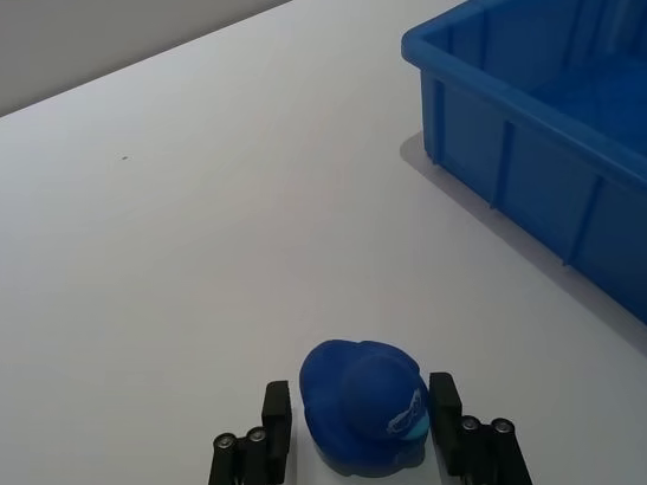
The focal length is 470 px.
- How far does the blue doll at (366,409) lie from the point of view of this shot?
- Roughly 6.1 inches.
- does the camera sit more than 4.7 inches from the point at (401,321)
(yes/no)
- Yes.
- Estimate the distance between the camera and the point at (403,97).
- Roughly 12.5 inches.
- What's the camera depth reading for the point at (6,101)?
- Roughly 15.8 inches.
- From the point at (622,186), how far is the blue doll at (366,409)?
- Roughly 4.4 inches.
- Compare the depth of the point at (622,186) and the point at (69,117). Which is farther?
- The point at (69,117).
- is the point at (19,393) behind the point at (509,427) depth-wise
(yes/no)
- Yes.
